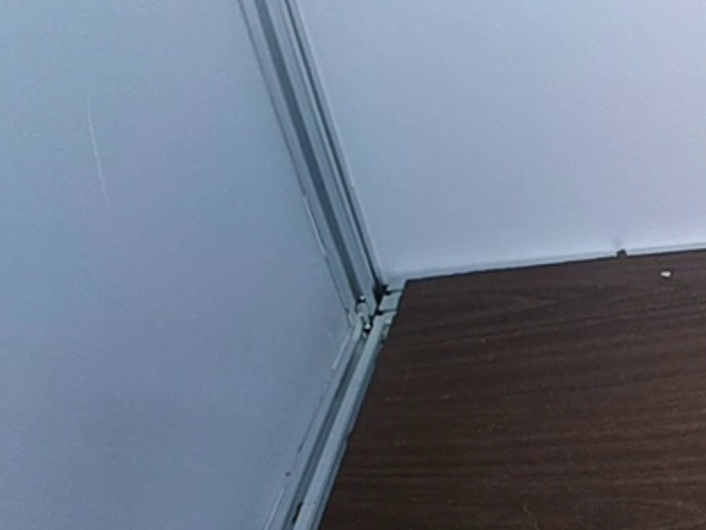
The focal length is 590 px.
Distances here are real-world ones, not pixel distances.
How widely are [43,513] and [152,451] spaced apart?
71 mm

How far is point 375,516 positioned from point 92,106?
0.804 feet

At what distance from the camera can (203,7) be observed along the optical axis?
1.189ft

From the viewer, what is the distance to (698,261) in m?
0.383

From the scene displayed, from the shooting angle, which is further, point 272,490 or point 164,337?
point 272,490

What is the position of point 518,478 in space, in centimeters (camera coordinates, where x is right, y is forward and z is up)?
(8.1, 27.1, -10.5)

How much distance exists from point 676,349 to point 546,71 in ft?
0.730

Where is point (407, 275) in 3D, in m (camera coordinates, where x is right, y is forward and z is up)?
(0.048, 0.523, -0.009)

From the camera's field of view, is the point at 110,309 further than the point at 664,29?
No

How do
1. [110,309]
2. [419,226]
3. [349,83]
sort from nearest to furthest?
[110,309]
[349,83]
[419,226]

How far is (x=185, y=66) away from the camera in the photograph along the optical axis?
0.340 meters

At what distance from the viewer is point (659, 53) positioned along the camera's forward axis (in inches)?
14.70

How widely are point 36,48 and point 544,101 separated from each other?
0.341 metres

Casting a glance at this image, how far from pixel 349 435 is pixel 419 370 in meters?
0.065

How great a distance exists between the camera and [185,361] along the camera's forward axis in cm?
30.3

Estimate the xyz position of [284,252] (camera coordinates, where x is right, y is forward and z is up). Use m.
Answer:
(-0.049, 0.426, 0.009)

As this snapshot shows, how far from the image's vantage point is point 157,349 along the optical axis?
0.284 m

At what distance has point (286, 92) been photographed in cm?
44.9

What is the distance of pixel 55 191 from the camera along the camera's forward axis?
238mm

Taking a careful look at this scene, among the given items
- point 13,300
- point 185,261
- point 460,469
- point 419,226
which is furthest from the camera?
point 419,226

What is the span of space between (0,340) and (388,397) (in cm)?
23.3

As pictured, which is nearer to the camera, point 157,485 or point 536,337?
point 157,485

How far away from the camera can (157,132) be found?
0.310m
